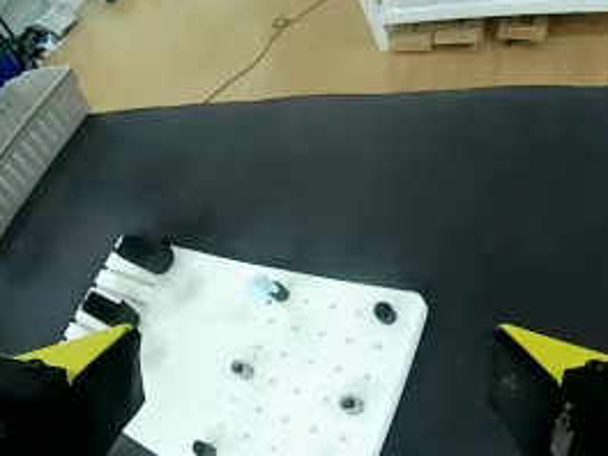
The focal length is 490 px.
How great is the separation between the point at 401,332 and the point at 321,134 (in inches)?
8.26

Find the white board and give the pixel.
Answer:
[321, 422]

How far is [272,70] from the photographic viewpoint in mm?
1990

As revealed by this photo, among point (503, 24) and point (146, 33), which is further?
point (146, 33)

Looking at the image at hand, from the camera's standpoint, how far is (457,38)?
5.136 feet

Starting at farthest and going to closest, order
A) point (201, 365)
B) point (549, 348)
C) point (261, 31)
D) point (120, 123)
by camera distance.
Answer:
point (261, 31), point (120, 123), point (201, 365), point (549, 348)

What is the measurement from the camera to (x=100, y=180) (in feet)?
1.796

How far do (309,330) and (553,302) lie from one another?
0.502 ft

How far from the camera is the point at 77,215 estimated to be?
525 millimetres

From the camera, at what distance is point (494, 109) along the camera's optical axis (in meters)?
0.359

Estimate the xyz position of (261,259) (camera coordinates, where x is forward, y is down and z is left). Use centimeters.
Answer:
(37.3, 2.4, 3.3)

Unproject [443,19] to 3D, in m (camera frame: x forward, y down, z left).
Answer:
(1.630, -0.764, -0.513)

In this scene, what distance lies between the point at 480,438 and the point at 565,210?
0.154 metres

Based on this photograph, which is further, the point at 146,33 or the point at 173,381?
the point at 146,33

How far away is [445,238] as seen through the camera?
0.315 metres

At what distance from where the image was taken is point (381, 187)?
363mm

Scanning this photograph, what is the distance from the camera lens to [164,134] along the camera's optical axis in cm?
54.6

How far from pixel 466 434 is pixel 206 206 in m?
0.296
